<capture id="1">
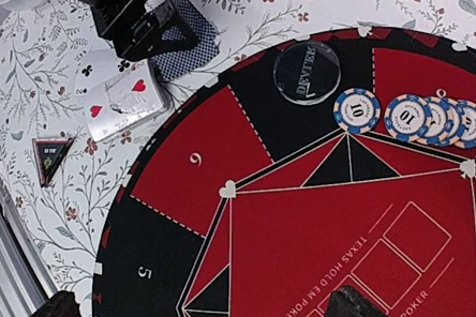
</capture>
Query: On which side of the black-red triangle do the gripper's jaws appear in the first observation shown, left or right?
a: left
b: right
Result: b
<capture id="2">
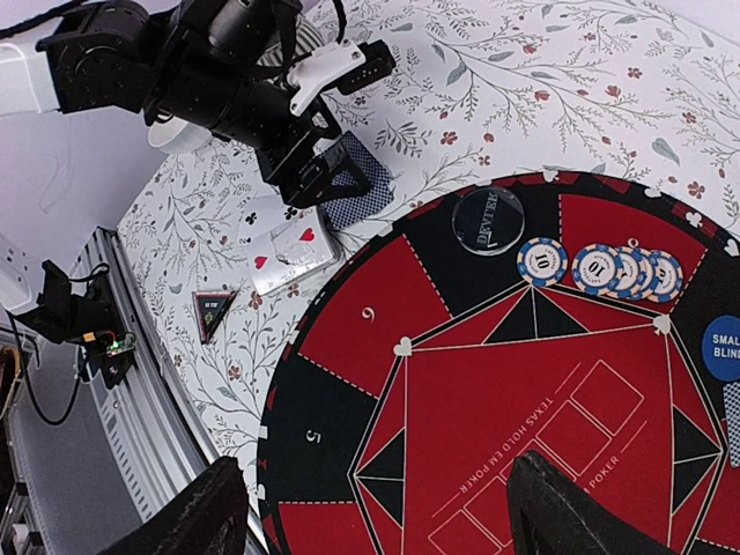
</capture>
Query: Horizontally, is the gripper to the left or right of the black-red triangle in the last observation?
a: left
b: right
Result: b
